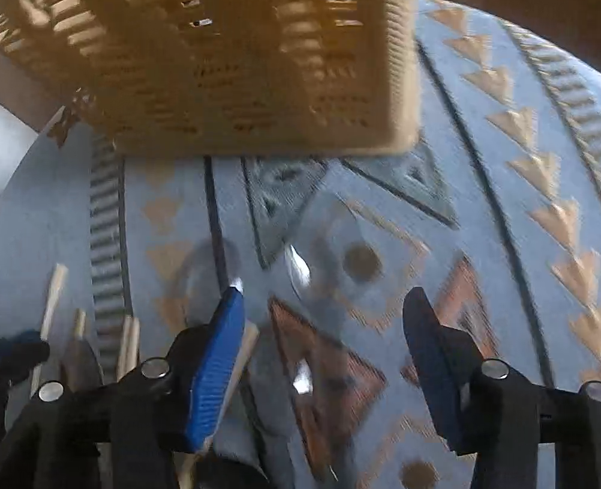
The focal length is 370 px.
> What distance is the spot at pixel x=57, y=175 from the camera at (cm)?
23.6 cm.
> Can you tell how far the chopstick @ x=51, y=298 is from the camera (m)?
0.210 m.
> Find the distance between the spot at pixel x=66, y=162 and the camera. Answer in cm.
23.5 cm.
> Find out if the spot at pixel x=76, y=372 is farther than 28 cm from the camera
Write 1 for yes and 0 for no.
0
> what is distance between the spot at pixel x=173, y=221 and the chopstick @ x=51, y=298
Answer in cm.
11.5 cm.
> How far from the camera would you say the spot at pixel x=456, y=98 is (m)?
0.169 m.
